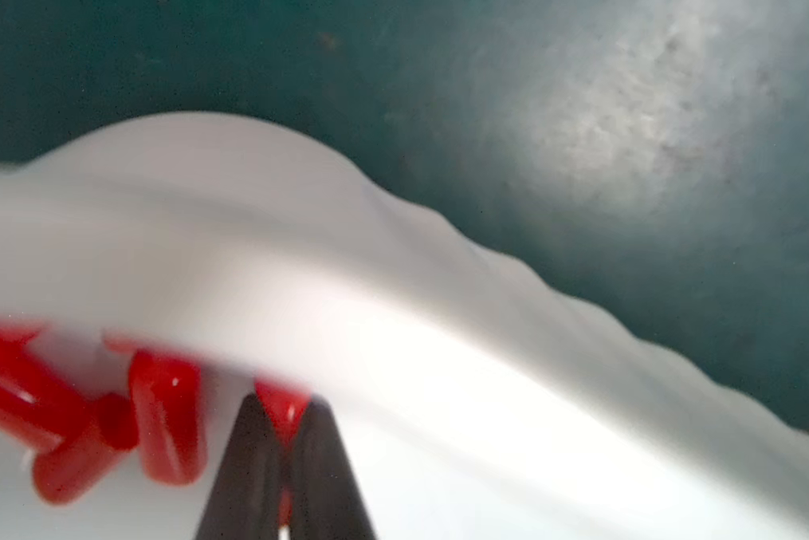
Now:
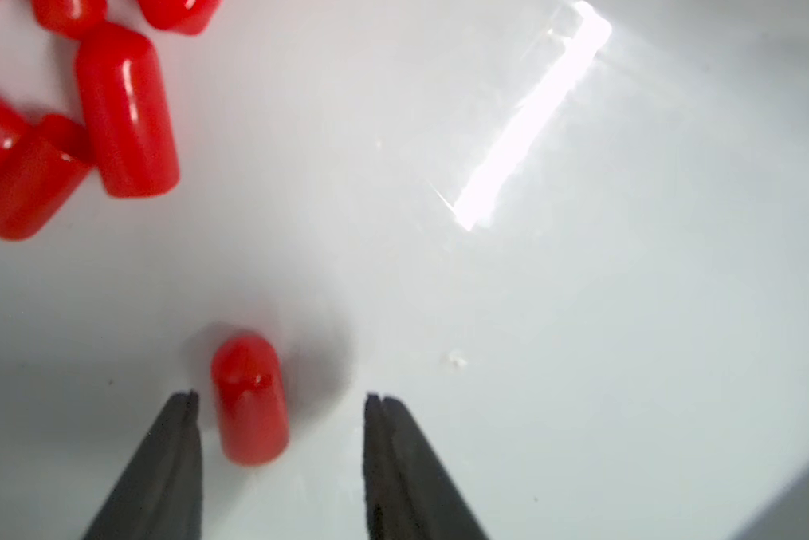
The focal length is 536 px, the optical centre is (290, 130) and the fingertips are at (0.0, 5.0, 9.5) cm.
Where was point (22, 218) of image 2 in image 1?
[68, 487]
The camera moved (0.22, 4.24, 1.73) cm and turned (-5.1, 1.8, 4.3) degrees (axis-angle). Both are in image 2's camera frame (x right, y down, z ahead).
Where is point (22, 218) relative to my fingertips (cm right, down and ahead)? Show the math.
In image 1: (68, 487)
Lens distortion: small, but non-square pixels can throw off triangulation
Estimated depth ≈ 8.4 cm
Right of the camera = (x − centre x) × depth ÷ focal length = (22 − 290) × 8.4 ÷ 536 = -4.2 cm
Down from the camera = (y − centre y) × depth ÷ focal length = (218 − 130) × 8.4 ÷ 536 = 1.4 cm
From the fingertips = (right, down, depth) − fingertips = (-4.2, 1.4, 8.4) − (0.0, 5.0, 9.5) = (-4.2, -3.6, -1.1) cm
Would the fingertips close on that exact spot? no
